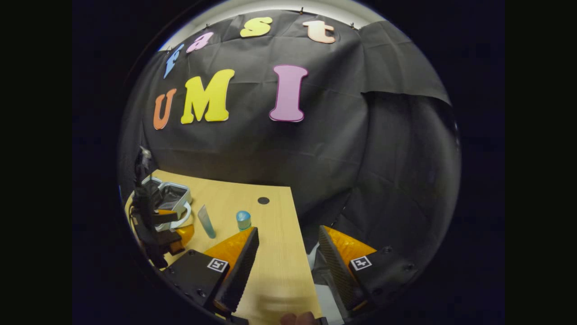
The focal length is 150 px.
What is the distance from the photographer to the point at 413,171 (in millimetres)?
450

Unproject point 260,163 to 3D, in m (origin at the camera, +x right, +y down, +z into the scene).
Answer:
(-0.135, -0.075, 0.771)

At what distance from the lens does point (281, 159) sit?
767mm

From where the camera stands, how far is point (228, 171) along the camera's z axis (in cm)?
78.1

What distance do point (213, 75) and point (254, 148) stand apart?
1.794 feet

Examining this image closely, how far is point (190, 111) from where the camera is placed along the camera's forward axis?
625 millimetres

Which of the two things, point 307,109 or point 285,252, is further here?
point 307,109

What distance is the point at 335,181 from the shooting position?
2.753ft

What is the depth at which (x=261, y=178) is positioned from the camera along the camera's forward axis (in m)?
0.807

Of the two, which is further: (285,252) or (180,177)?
(180,177)

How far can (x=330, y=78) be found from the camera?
596mm

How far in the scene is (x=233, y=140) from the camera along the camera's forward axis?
2.332 ft

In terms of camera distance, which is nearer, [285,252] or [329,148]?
[285,252]

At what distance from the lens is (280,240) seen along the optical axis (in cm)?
45.7

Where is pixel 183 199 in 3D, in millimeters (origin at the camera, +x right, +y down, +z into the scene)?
(-418, 107, 492)

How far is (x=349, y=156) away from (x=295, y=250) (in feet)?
2.050

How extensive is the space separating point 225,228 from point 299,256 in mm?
286

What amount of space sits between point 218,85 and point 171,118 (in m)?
0.352

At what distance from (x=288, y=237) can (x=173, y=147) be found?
83.3cm

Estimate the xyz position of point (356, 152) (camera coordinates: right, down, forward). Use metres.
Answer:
(0.401, -0.154, 0.771)

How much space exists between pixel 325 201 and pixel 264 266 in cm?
63.6
